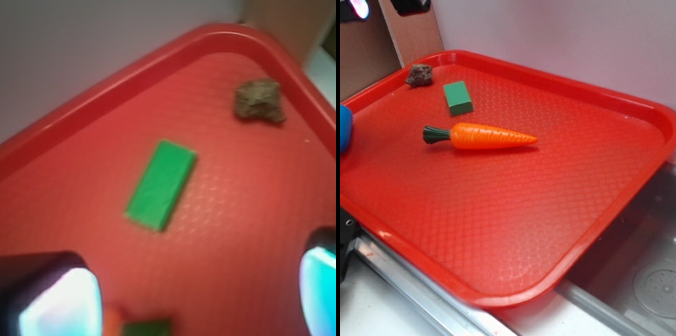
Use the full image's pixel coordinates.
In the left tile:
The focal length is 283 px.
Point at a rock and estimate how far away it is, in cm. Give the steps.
Pixel: (258, 102)
Opposite edges: (233, 101), (280, 101)
Apparent size = 280 - 233 = 47 px
True size ≈ 3.4 cm
Depth = focal length · true size / apparent size = 283 · 3.4 / 47 = 20.5 cm
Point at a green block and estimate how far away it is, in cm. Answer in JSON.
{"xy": [160, 185], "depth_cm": 19.9}
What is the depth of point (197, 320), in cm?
19.0
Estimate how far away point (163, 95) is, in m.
0.23
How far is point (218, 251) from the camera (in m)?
0.20
